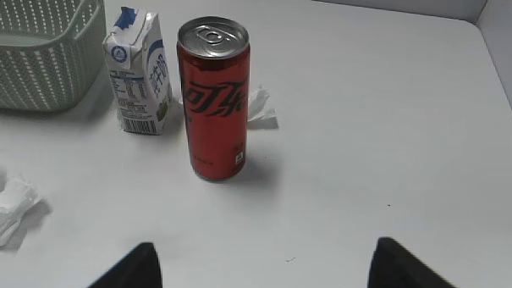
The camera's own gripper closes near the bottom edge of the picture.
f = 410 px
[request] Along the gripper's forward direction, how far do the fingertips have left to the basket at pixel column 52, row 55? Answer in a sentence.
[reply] Only counting the approach direction, the basket at pixel column 52, row 55 is forward of the fingertip plane by 11.6 inches.
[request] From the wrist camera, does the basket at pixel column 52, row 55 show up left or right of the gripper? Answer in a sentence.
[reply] To reach the basket at pixel column 52, row 55, the hand has to go left.
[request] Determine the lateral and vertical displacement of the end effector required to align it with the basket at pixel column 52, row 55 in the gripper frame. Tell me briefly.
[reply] Move 7.4 inches left and 1.0 inches up.
